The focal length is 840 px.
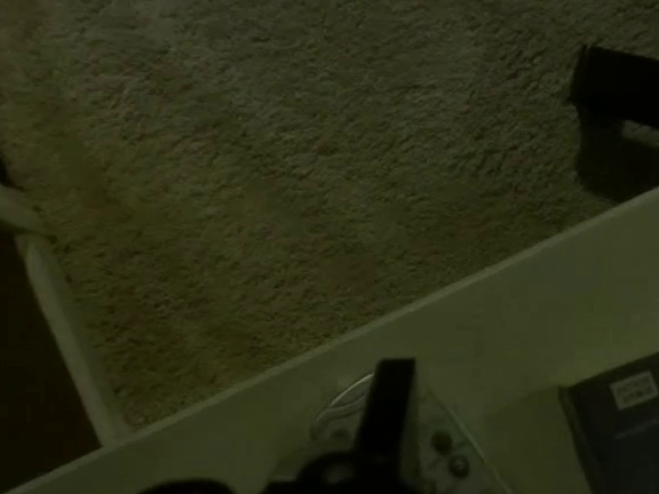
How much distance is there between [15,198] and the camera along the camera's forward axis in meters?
1.062

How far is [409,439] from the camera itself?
0.137 m

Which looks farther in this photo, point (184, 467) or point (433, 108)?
point (433, 108)

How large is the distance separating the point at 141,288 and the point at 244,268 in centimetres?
12.3

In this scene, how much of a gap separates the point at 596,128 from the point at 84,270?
2.164 ft

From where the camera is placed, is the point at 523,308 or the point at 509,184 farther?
the point at 509,184

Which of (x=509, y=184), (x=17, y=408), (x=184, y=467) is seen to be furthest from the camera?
(x=509, y=184)

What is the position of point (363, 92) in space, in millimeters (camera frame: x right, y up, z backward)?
(45, 198, -1093)

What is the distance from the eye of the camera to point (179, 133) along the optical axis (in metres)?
1.105

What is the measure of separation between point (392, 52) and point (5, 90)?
0.477 m

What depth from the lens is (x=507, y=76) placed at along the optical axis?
1.079 metres

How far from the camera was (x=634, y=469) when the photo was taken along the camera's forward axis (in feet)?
0.867

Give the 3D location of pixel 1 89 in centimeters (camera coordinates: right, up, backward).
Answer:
(-39.2, 19.1, -113.5)

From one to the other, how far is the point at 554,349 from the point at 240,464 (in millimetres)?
116

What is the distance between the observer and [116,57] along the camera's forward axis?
1.130 m

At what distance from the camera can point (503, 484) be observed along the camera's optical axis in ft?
0.890

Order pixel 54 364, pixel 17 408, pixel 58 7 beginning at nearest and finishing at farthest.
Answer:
1. pixel 17 408
2. pixel 54 364
3. pixel 58 7

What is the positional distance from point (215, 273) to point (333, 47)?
0.325 m

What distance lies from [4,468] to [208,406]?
512mm

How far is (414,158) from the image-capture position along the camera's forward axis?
1.074 meters

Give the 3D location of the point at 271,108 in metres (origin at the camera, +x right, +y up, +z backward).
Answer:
(-0.069, 0.174, -1.100)

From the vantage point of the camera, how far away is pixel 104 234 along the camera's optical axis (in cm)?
108.9
